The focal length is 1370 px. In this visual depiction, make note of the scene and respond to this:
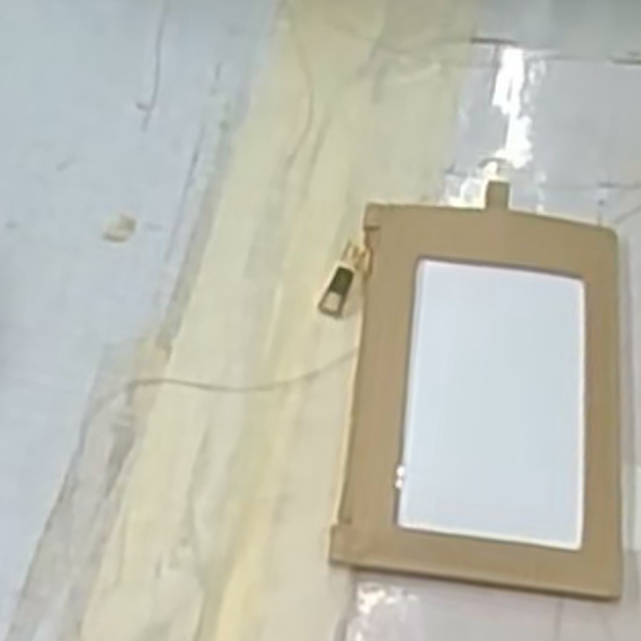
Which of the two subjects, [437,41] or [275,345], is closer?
[275,345]

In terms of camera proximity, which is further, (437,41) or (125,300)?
(437,41)

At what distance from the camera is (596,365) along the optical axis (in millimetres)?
388

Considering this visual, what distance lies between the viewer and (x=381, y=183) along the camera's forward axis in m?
0.42

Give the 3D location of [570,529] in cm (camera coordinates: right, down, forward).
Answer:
(6.5, 5.4, 36.6)

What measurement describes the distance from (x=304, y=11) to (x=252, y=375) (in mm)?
138

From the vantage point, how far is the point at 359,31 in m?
0.45

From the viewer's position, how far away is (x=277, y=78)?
0.45 meters

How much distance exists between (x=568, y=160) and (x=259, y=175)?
96mm

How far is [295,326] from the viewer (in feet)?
1.32

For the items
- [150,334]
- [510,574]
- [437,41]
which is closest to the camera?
[510,574]

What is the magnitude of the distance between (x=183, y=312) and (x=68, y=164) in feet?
0.22

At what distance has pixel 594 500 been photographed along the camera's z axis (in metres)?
0.37

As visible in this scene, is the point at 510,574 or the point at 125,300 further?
the point at 125,300

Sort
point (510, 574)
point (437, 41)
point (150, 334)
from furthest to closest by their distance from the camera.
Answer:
1. point (437, 41)
2. point (150, 334)
3. point (510, 574)

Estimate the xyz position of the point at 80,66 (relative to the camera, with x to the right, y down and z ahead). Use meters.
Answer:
(-0.080, -0.085, 0.451)

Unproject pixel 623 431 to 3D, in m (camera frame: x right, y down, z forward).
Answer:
(0.082, 0.030, 0.383)

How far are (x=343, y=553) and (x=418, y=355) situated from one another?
0.194 feet

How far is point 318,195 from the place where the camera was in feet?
1.39

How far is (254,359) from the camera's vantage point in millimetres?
396

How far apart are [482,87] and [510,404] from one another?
0.375 ft

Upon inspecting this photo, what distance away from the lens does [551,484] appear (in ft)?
1.22

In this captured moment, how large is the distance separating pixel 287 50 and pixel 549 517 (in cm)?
17.8
